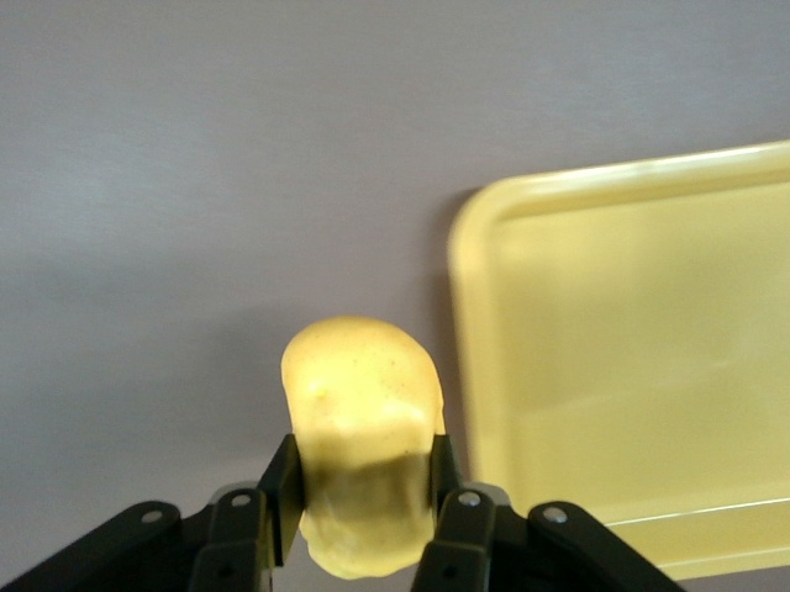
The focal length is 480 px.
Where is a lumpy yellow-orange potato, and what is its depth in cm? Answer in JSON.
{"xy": [363, 391], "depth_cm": 14.3}
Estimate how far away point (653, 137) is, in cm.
26.0
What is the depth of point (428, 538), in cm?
15.0
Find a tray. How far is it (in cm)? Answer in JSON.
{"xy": [621, 290], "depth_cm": 27.5}
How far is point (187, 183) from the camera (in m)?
0.261
